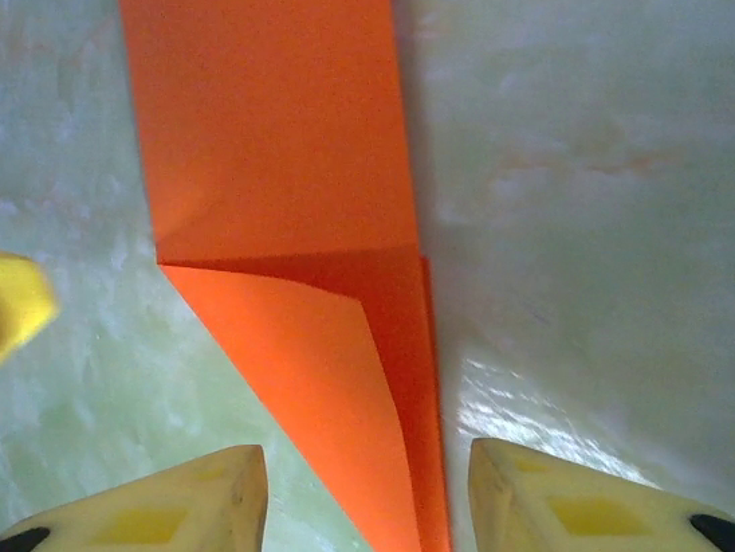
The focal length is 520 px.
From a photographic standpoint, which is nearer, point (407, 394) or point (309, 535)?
point (407, 394)

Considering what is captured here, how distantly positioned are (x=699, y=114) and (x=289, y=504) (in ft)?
0.48

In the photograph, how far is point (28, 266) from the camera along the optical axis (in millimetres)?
124

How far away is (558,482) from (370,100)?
8.7cm

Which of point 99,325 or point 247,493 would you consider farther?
point 99,325

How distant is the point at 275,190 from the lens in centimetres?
14.0

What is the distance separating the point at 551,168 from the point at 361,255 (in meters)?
0.05

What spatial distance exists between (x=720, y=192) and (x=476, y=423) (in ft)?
0.22

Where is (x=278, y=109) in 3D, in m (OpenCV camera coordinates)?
(-0.023, -0.043, 0.135)

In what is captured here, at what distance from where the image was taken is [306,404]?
0.485 ft

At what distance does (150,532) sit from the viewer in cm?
7.3

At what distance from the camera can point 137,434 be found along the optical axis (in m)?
0.20

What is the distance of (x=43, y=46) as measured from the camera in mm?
190

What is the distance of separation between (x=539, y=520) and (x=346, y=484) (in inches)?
3.51

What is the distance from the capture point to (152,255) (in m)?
0.17

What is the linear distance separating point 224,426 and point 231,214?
2.76 inches

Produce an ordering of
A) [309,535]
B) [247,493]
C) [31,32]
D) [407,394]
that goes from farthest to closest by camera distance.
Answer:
[31,32], [309,535], [407,394], [247,493]

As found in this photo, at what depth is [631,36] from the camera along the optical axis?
92 millimetres

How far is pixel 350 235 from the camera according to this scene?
129mm

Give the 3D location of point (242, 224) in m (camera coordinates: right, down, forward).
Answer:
(-0.036, -0.015, 0.149)

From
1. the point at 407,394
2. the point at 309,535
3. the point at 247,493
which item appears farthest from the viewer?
the point at 309,535

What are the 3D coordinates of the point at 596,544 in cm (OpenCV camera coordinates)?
(2.6, 3.1, 6.1)

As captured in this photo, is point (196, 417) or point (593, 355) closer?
point (593, 355)
